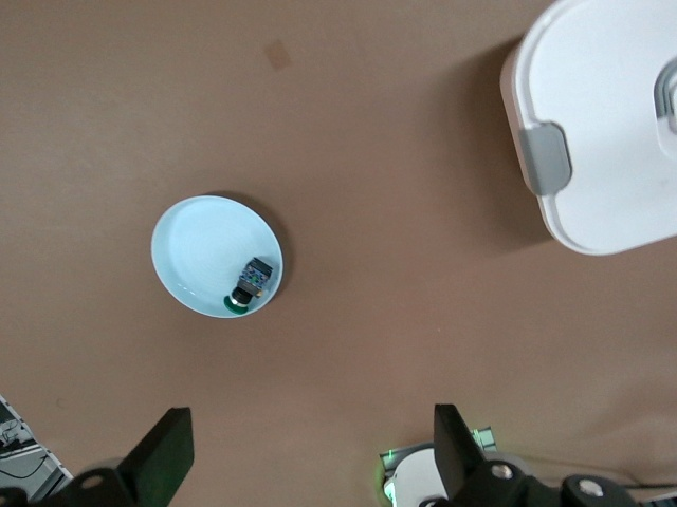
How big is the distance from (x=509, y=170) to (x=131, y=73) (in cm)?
49.1

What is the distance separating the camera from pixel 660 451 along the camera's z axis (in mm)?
685

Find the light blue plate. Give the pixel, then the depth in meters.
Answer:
(195, 248), 0.586 meters

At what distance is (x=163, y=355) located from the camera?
0.666 m

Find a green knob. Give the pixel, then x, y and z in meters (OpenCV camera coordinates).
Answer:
(249, 282), at (-0.129, 0.034, 0.570)

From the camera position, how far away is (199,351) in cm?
66.0

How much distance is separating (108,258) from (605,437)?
84.8 centimetres

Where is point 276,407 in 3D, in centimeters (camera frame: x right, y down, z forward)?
(-11.1, 25.3, 69.4)

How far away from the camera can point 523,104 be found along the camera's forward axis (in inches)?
14.39

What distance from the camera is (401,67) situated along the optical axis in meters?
0.486

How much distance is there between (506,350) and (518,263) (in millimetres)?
145

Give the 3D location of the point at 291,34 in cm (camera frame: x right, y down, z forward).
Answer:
(-5.9, -26.3, 47.9)

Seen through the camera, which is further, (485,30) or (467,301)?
(467,301)

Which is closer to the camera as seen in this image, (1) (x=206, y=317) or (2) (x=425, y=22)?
(2) (x=425, y=22)

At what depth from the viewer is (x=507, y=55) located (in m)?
0.475

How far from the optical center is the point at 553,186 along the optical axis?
0.386m

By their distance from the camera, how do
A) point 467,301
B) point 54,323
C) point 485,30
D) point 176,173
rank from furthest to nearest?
point 54,323 > point 467,301 > point 176,173 > point 485,30

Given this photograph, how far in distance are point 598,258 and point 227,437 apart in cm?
66.5

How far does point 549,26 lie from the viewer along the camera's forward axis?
1.108ft
